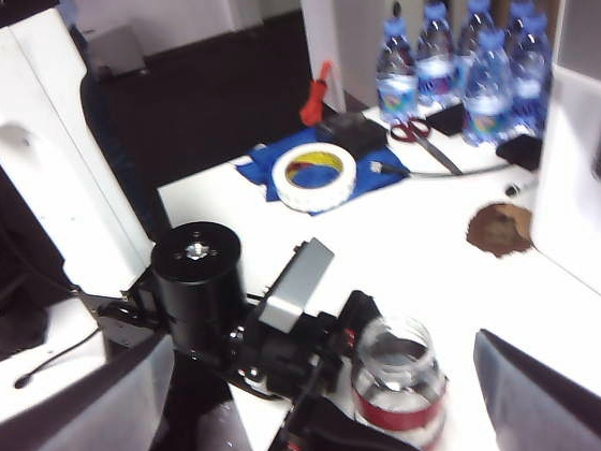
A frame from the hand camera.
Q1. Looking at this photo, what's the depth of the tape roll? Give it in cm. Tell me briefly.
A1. The tape roll has a depth from the camera of 69.3 cm.

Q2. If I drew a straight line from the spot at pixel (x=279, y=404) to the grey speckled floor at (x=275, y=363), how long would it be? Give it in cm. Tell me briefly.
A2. I don't see the grey speckled floor anywhere in the frame.

